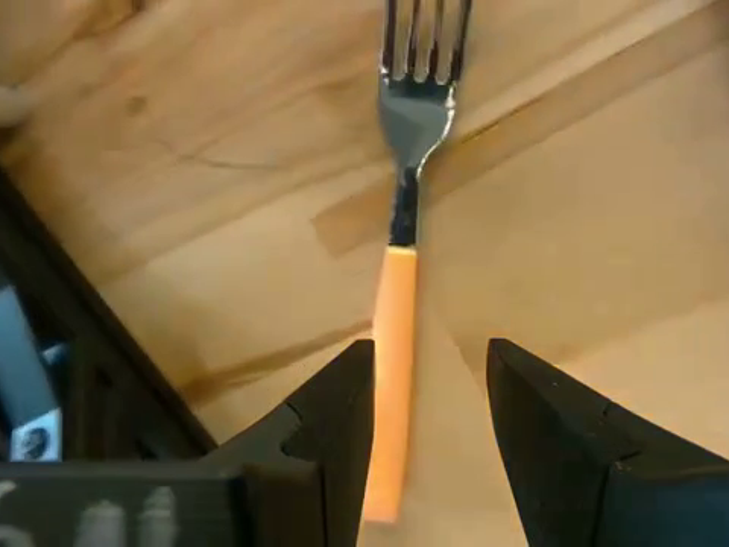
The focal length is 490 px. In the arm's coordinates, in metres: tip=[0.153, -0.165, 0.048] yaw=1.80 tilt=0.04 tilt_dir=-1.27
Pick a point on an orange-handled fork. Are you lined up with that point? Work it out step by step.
Orange-handled fork: at (400, 228)
Spot straight below the gripper: (429, 267)
Gap right in the picture ~ -0.010 m
Gap up in the picture ~ 0.016 m
Picture right, in the arm's axes = (cos(yaw), sin(yaw)) = (cos(1.80), sin(1.80)) = (-0.227, 0.974)
Picture up, in the arm's axes = (-sin(yaw), cos(yaw)) = (-0.974, -0.227)
Move = gap right * picture right + gap up * picture up = -0.010 * (-0.227, 0.974) + 0.016 * (-0.974, -0.227) = (-0.013, -0.013) m
New position = tip + move = (0.153, -0.165) + (-0.013, -0.013) = (0.140, -0.178) m
Distance to move = sqrt((-0.013)**2 + (-0.013)**2) = 0.018 m
Lined up (within 0.02 m)? 0.018 < 0.02, so yes
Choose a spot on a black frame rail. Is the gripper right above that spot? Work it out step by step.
Black frame rail: at (9, 304)
Spot straight below the gripper: (429, 267)
Gap right in the picture ~ -0.134 m
Gap up in the picture ~ -0.005 m
Picture right, in the arm's axes = (cos(yaw), sin(yaw)) = (cos(1.80), sin(1.80)) = (-0.227, 0.974)
Picture up, in the arm's axes = (-sin(yaw), cos(yaw)) = (-0.974, -0.227)
Move = gap right * picture right + gap up * picture up = -0.134 * (-0.227, 0.974) + (-0.005) * (-0.974, -0.227) = (0.035, -0.129) m
New position = tip + move = (0.153, -0.165) + (0.035, -0.129) = (0.188, -0.294) m
Distance to move = sqrt(0.035**2 + (-0.129)**2) = 0.134 m
Lined up (within 0.02 m)? 0.134 >= 0.02, so no
